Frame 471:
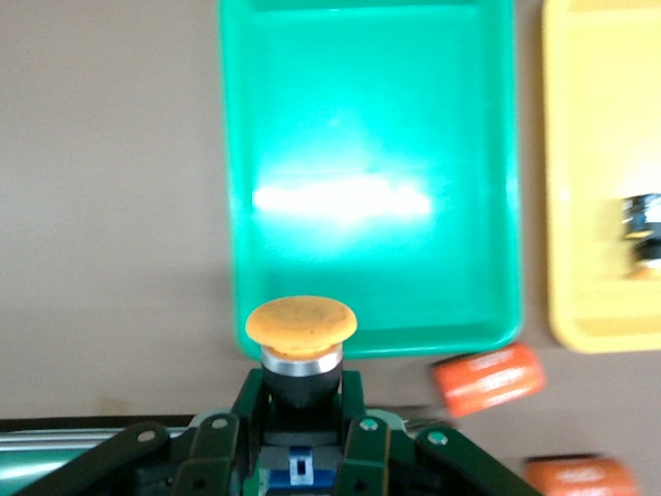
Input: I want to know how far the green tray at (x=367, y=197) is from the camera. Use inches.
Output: Around 14.5 inches.
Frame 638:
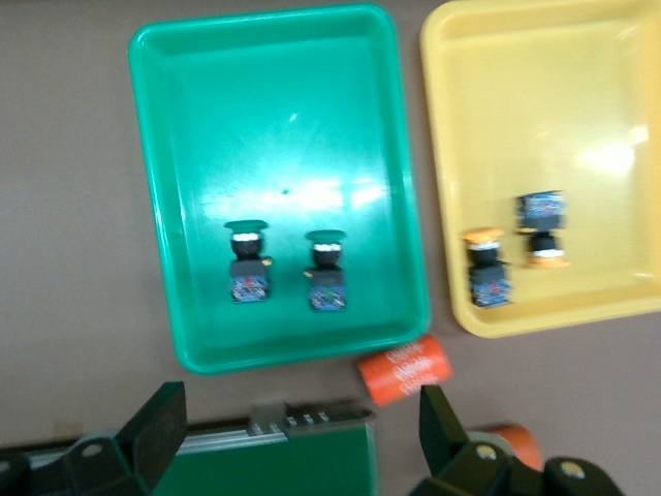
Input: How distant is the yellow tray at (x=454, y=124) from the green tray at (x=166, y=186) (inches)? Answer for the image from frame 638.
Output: 11.7 inches
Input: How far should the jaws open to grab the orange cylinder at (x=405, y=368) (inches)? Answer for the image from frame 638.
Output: Just about 1.7 inches.
